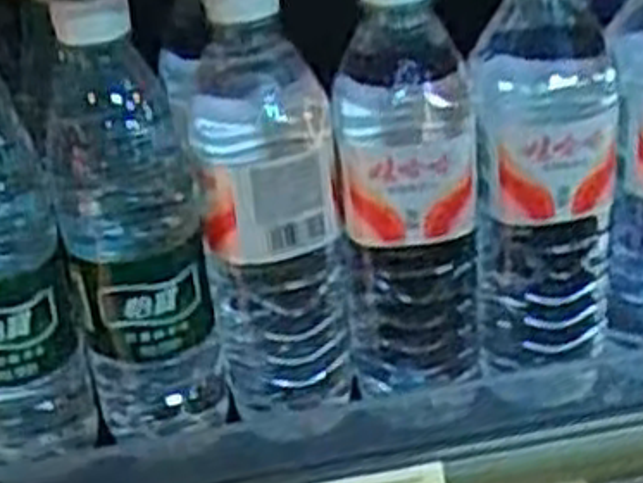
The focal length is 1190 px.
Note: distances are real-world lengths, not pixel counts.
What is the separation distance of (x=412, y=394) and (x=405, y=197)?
0.327 feet

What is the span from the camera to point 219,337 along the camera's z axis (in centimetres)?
58.7

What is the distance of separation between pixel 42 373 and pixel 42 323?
26 millimetres

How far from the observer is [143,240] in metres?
0.563

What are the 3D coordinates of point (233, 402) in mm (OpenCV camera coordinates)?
(-45, 83, 609)

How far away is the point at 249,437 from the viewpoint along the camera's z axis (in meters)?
0.587

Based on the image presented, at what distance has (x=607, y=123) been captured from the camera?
0.531m

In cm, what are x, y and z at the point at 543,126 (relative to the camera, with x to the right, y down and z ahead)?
(9.7, -4.9, 53.4)

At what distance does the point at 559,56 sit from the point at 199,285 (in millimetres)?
196

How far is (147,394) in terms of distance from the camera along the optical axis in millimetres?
589

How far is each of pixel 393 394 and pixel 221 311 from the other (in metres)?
0.094

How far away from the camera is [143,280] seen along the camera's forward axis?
533mm

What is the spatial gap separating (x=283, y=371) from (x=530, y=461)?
13.4 cm

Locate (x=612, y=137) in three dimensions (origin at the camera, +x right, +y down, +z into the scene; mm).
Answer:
(127, -45, 537)

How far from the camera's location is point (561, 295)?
57.9 centimetres

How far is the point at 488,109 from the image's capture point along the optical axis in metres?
0.579

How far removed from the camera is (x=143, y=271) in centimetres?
53.3

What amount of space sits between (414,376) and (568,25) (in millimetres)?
178
